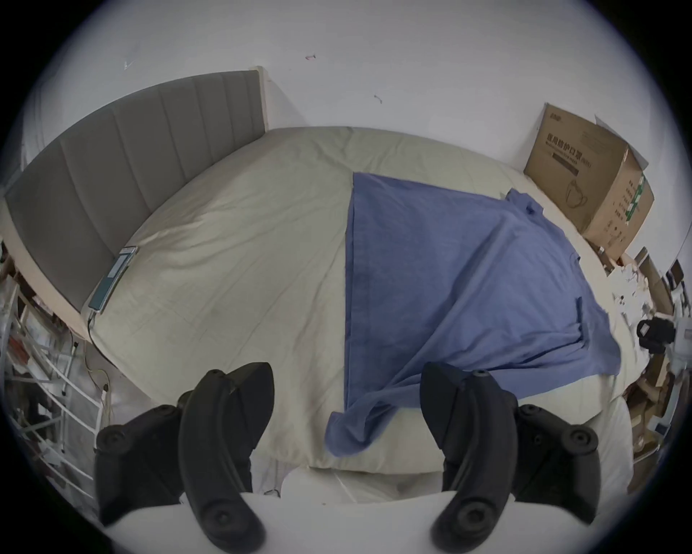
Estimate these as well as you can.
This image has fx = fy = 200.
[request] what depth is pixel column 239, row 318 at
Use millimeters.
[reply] 211 millimeters.
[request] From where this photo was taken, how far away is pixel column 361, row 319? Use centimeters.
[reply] 22.0 centimeters.
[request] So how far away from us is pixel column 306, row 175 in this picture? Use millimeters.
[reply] 440 millimeters.
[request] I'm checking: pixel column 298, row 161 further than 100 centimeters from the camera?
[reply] No.
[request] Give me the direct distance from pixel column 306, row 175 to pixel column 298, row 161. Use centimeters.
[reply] 11.6 centimeters.
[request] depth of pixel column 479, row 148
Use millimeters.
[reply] 810 millimeters.
